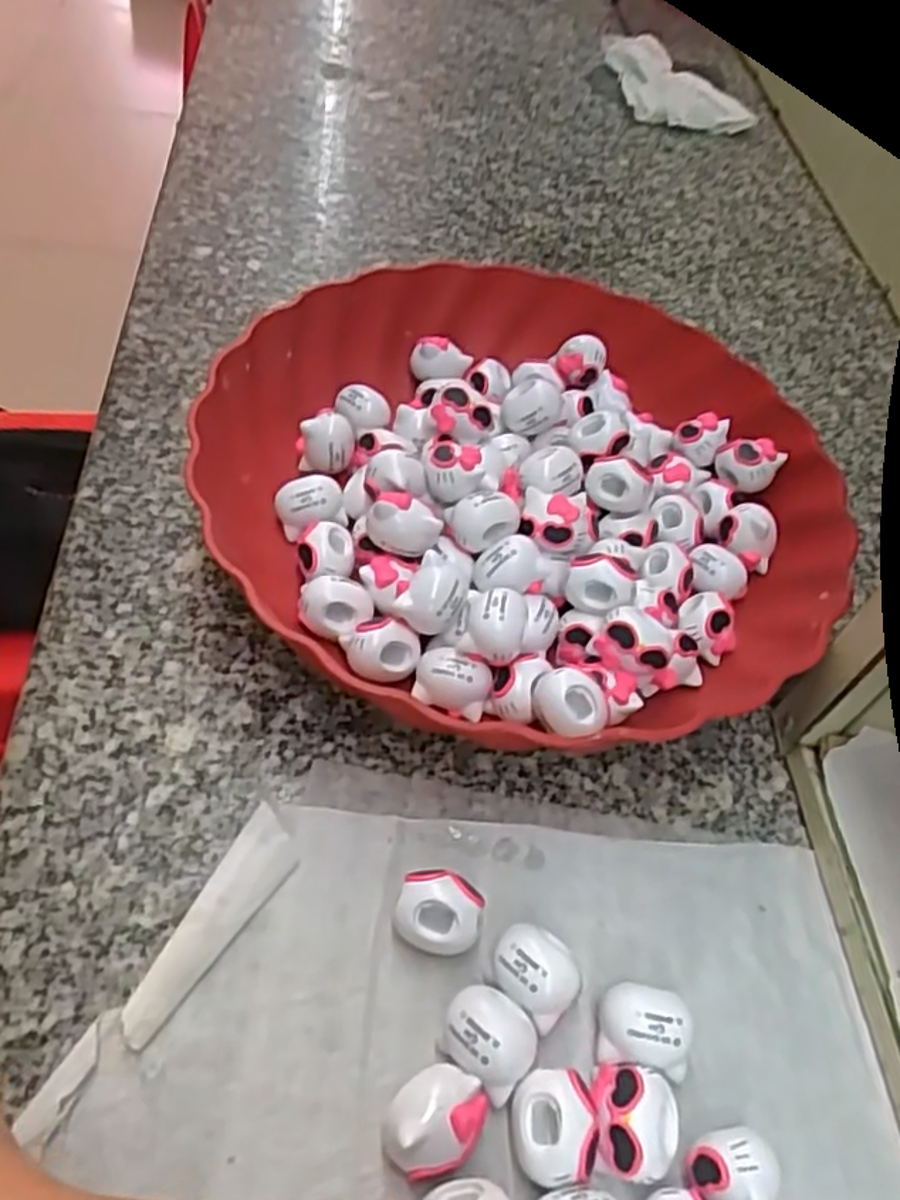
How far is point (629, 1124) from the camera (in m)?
0.212
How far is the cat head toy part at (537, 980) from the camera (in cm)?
24.2
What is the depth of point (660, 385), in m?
0.323
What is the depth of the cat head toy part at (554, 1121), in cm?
22.0
